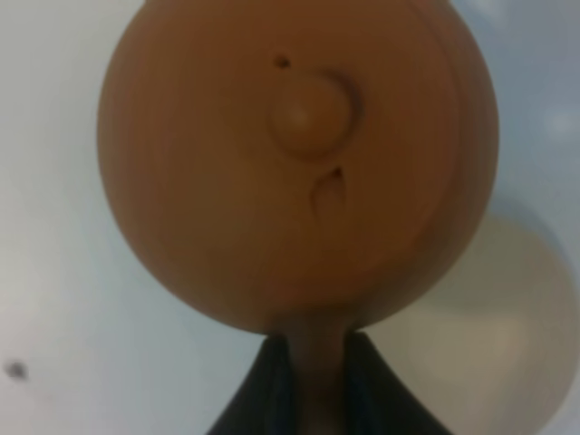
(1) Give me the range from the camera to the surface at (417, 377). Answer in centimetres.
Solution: About 24.2 centimetres
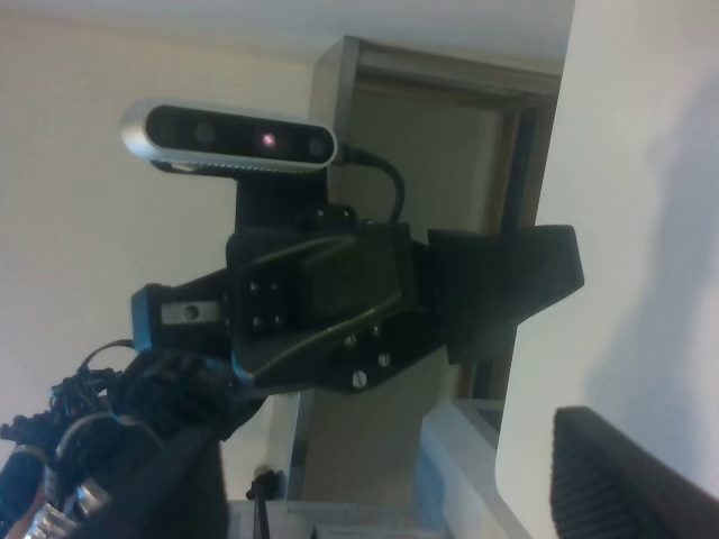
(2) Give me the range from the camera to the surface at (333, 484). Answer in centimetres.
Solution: About 96.8 centimetres
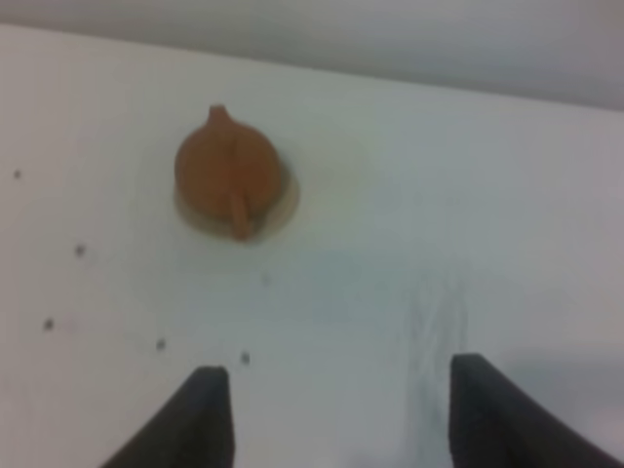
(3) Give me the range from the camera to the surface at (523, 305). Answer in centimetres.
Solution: About 49.7 centimetres
